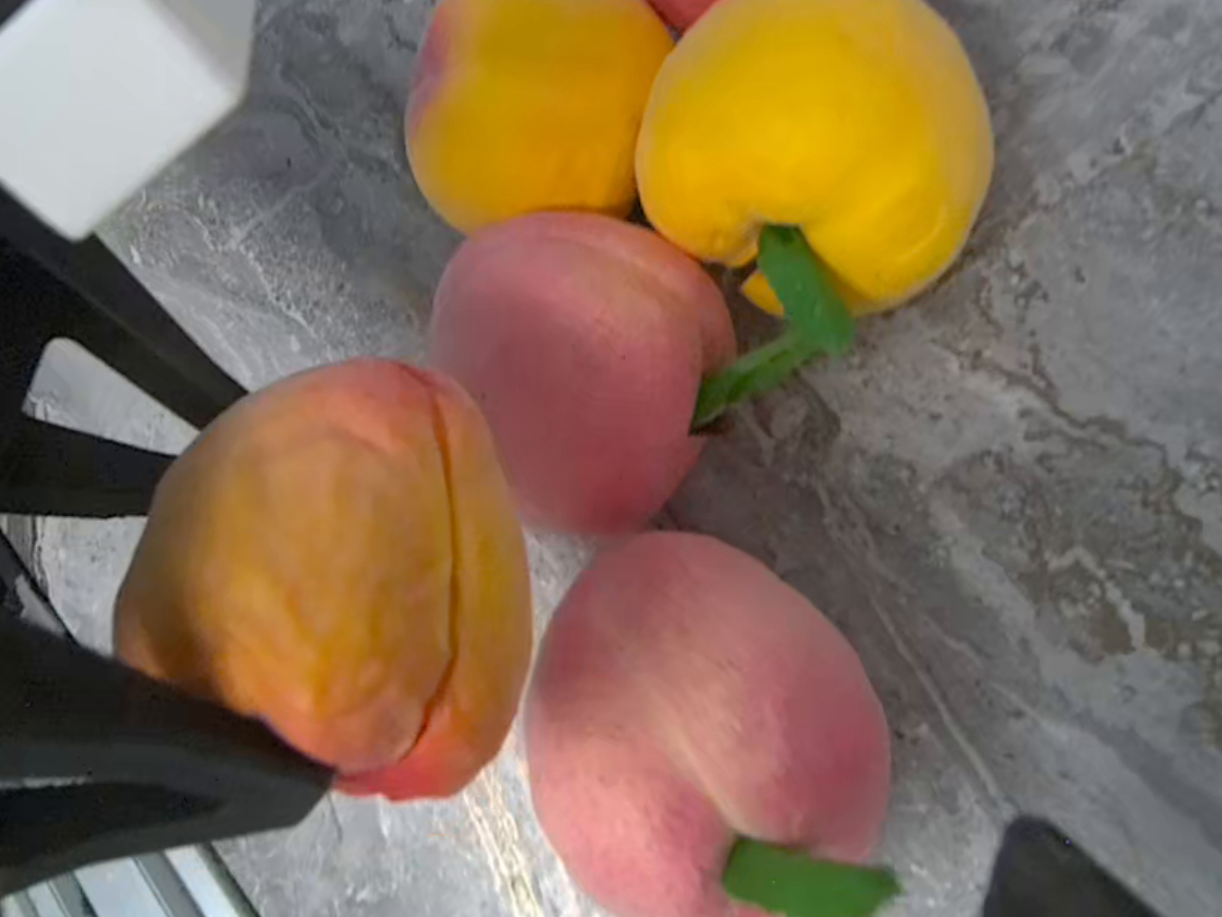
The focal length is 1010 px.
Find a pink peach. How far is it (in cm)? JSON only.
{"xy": [700, 723], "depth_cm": 17.5}
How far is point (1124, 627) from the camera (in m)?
0.218
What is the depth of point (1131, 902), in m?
0.080
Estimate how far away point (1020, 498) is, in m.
0.237
